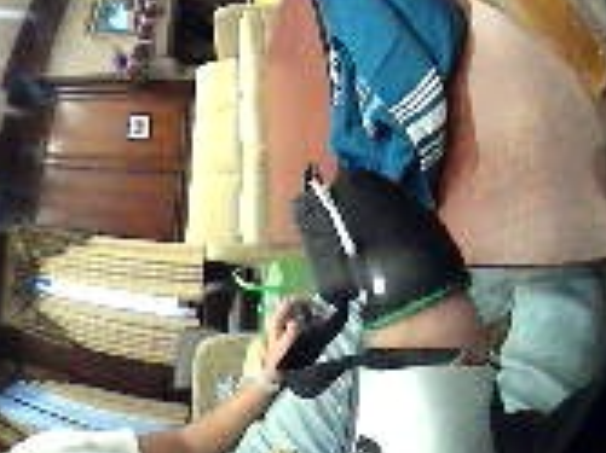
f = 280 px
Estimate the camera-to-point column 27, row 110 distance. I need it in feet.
8.6 feet
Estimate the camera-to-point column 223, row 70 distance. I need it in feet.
6.7 feet
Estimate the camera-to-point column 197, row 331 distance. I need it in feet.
7.1 feet
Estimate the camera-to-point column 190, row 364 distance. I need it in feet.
6.5 feet
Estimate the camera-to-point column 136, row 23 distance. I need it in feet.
9.3 feet
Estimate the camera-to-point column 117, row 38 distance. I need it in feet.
9.3 feet
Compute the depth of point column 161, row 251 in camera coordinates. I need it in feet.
10.7 feet
